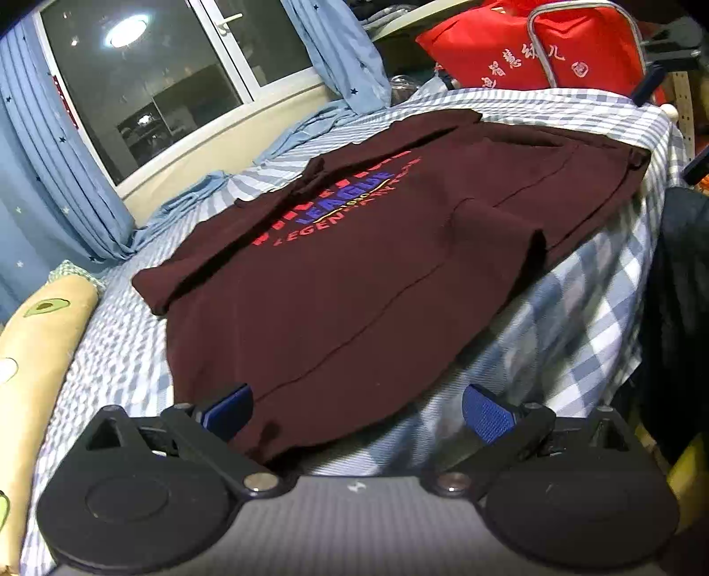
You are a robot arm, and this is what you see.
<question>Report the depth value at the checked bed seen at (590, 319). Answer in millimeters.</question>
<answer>Approximately 232 millimeters.</answer>
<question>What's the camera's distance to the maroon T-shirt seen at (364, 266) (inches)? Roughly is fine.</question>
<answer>Approximately 10 inches.</answer>
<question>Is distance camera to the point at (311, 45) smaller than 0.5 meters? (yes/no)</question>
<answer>No.</answer>
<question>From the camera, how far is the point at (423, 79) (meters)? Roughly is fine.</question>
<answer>Approximately 1.19 meters.</answer>
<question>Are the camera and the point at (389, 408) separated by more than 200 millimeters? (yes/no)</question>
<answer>No.</answer>
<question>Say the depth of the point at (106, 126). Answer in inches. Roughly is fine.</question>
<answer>Approximately 42 inches.</answer>
